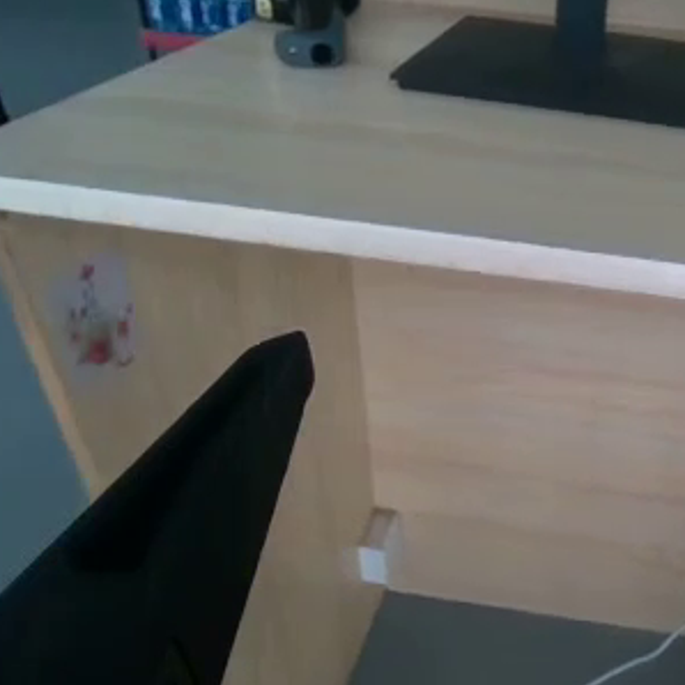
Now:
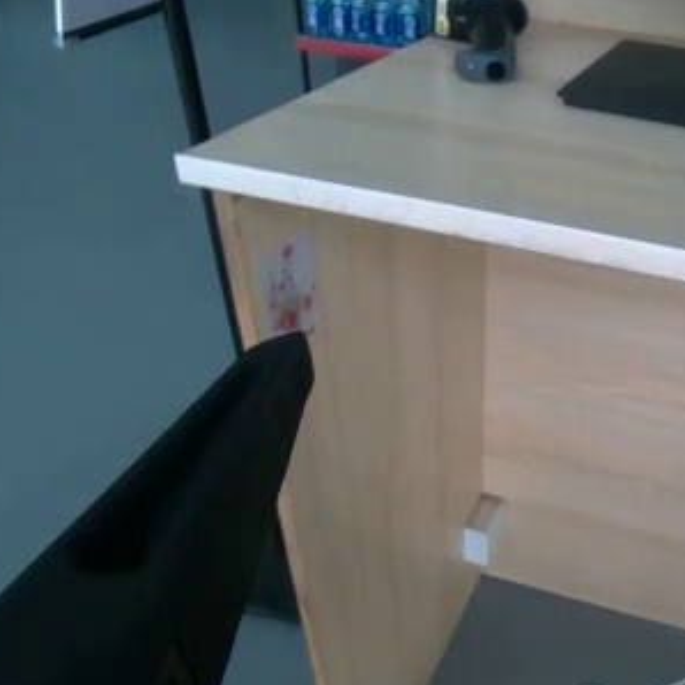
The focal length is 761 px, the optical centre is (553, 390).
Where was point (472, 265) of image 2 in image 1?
[333, 269]
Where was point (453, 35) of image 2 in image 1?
[277, 17]
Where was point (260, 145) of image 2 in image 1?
[26, 150]
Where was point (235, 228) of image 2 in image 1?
[7, 251]
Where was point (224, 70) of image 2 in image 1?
[61, 70]
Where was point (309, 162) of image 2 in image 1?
[84, 168]
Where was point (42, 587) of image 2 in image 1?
on the gripper
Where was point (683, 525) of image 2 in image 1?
[586, 519]
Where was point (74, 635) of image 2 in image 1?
on the gripper
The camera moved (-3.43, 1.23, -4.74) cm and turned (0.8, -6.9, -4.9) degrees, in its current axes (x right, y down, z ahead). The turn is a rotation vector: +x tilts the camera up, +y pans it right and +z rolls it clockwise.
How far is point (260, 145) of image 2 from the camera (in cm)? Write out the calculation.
Match in image 1: (26, 150)
Lens distortion: too large to triangulate
Estimated depth ~ 48.6 cm
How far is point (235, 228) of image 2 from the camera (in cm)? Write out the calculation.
Match in image 1: (7, 251)
Lens distortion: small
Corrected for the turn = (7, 251) rotated by (-0.8, 6.9, 4.9) degrees = (148, 233)
Parallax in x = 148 - 235 = -87 px
Pixels from centre = 148 - 553 = -405 px
Depth = (focal length * move right - pixels from centre * move ahead) / parallax = (761 * (-3.43) - (-405) * (-4.74)) / (-87) = (-2610.23 - 1919.7) / (-87) = -4529.93 / (-87) = 52.1 cm
